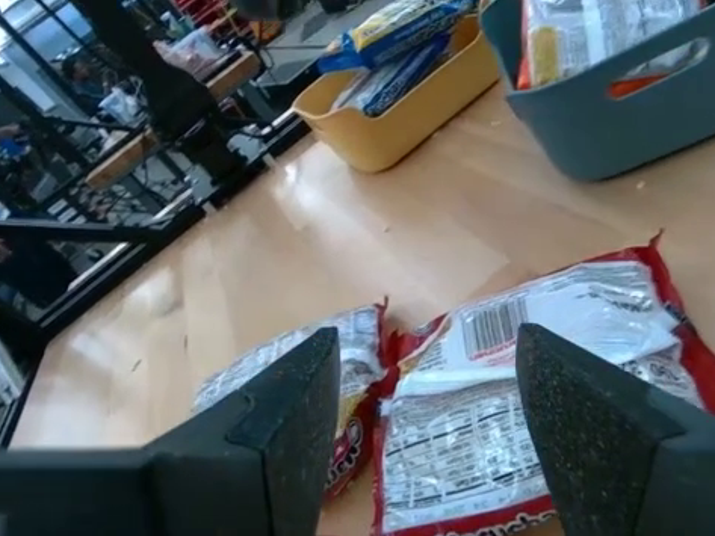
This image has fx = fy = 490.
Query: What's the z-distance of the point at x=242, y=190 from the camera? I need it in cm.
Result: Maybe 69.6 cm.
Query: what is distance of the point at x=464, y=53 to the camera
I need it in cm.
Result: The depth is 44.5 cm.
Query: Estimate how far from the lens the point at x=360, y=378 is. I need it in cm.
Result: Estimated at 25.2 cm.
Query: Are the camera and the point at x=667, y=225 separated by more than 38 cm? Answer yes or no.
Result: No.
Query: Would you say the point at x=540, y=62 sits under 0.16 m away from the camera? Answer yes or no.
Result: No.
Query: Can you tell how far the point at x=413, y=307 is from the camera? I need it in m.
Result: About 0.318 m.
